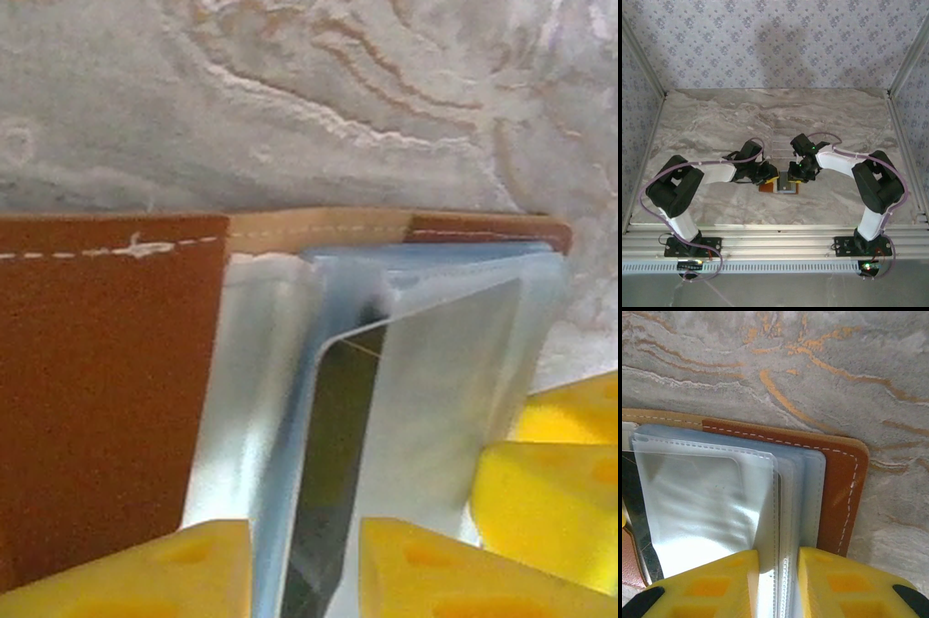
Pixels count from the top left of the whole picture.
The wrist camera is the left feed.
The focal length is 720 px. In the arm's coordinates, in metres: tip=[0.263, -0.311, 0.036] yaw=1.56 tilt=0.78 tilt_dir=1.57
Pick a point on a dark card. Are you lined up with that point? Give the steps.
Dark card: at (332, 434)
Where the gripper would land, going straight down: (289, 546)
Offset right in the image ≈ 0.008 m
Offset up in the image ≈ 0.014 m
Image right, in the arm's axes = (cos(yaw), sin(yaw)) = (cos(1.56), sin(1.56)) = (0.011, 1.000)
Image up, in the arm's axes = (-sin(yaw), cos(yaw)) = (-1.000, 0.011)
Move = offset right × image right + offset up × image up = 0.008 × (0.011, 1.000) + 0.014 × (-1.000, 0.011) = (-0.014, 0.008) m
New position = tip + move = (0.263, -0.311) + (-0.014, 0.008) = (0.249, -0.303) m
Distance to move = √((-0.014)² + 0.008²) = 0.016 m
Lined up (within 0.02 m)? 0.016 < 0.02, so yes
